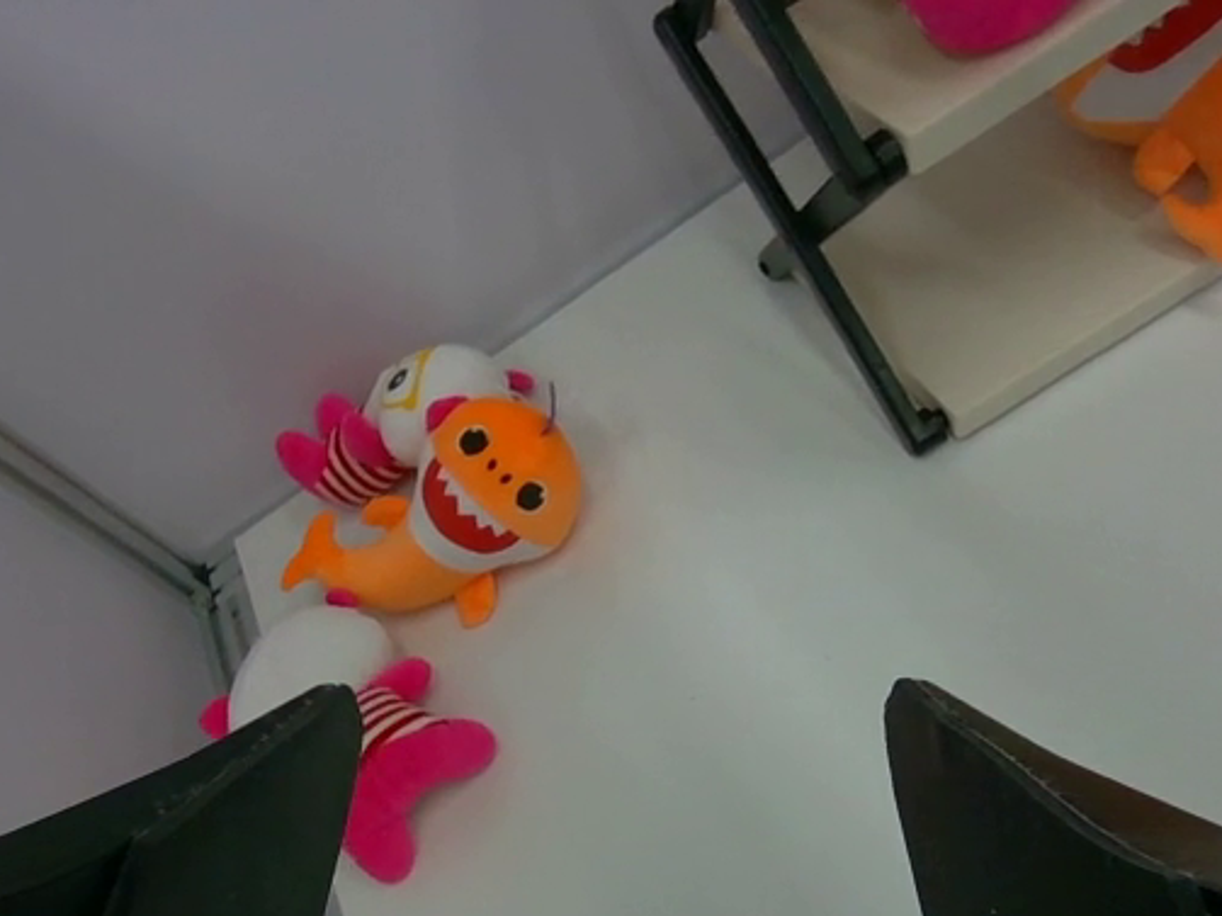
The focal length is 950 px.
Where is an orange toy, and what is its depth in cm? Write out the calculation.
Pixel: (494, 504)
Opposite edges: (365, 605), (551, 419)
Size in the image = √((551 - 365)² + (605 - 419)²) = 263 px
True size ≈ 19.2 cm
Depth = focal length · true size / size in the image = 950 · 19.2 / 263 = 69.4 cm
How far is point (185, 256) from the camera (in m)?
0.698
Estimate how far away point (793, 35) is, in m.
0.446
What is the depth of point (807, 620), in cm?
58.8
